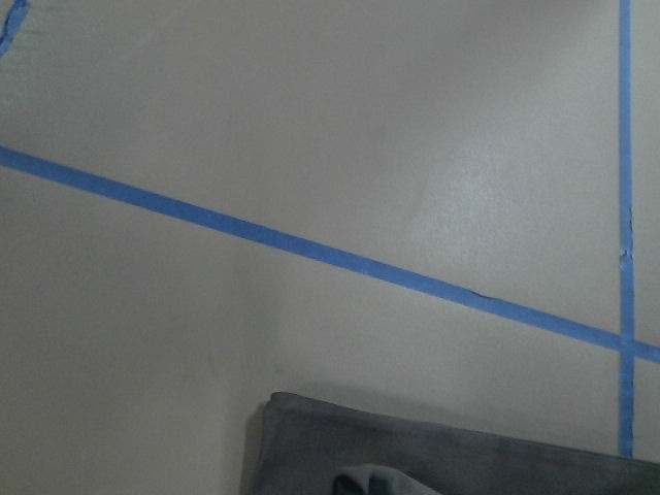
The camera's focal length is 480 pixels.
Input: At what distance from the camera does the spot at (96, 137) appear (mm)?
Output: 267 millimetres
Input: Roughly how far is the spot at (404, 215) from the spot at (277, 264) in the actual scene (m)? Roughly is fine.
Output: 0.08 metres
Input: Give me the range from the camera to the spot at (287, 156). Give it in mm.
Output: 286 millimetres
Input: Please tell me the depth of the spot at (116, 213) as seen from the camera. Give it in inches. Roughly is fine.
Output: 10 inches
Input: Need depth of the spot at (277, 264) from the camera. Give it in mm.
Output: 264 millimetres
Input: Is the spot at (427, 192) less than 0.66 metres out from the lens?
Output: yes
